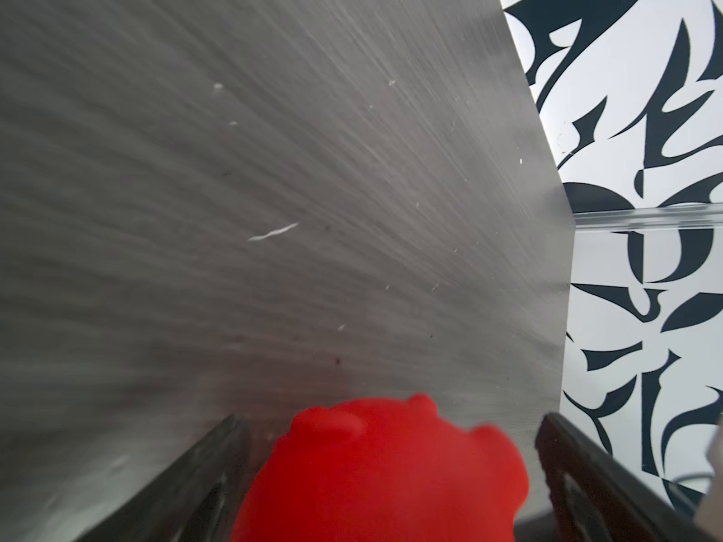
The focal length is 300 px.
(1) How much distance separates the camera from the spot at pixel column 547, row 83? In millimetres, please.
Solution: around 428 mm
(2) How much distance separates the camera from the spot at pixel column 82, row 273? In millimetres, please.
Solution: around 96 mm
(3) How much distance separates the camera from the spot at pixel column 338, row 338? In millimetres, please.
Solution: around 168 mm
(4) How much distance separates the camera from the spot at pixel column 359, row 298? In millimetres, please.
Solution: around 177 mm
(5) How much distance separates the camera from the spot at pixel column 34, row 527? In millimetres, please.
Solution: around 92 mm
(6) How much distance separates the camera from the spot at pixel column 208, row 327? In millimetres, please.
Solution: around 121 mm
